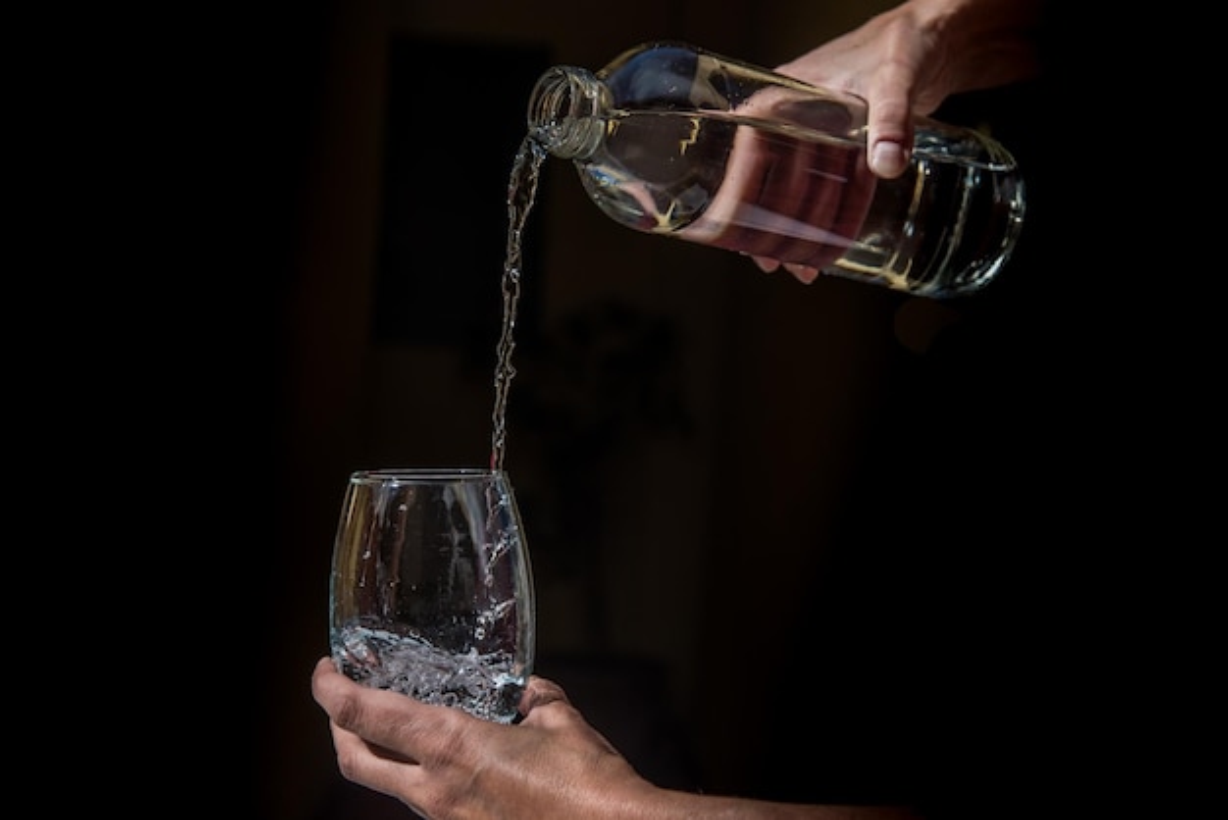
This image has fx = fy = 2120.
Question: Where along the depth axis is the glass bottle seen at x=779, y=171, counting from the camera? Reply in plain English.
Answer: That's 107.1 cm.

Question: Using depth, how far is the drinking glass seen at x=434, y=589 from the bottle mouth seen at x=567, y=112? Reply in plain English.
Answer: About 24.4 cm.

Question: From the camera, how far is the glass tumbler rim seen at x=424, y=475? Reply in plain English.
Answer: 100.6 cm, roughly.

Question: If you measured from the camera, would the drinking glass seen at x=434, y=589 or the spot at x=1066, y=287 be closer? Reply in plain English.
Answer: The drinking glass seen at x=434, y=589 sits closer.

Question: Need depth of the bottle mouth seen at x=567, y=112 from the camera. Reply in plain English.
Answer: Looks like 104.1 cm.

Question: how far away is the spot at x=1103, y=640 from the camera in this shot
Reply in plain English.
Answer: Approximately 119.5 cm.

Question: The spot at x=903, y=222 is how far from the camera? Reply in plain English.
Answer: Depth: 111.9 cm.

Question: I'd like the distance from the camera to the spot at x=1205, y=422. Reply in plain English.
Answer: 117.3 cm or so.

